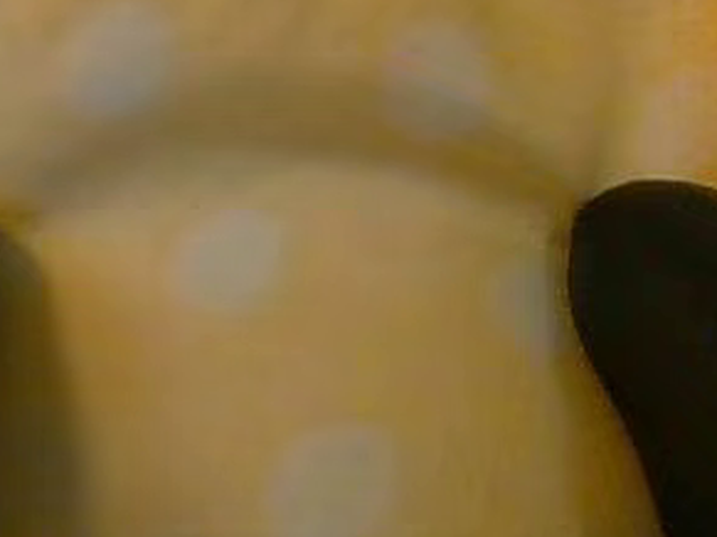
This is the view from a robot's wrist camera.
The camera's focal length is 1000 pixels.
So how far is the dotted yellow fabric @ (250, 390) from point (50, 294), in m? 0.023
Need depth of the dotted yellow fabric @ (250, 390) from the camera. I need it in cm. 9.7
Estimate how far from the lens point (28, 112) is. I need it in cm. 9.7
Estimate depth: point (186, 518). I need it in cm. 9.3
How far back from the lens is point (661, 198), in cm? 9.3
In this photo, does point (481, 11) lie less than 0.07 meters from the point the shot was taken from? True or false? false
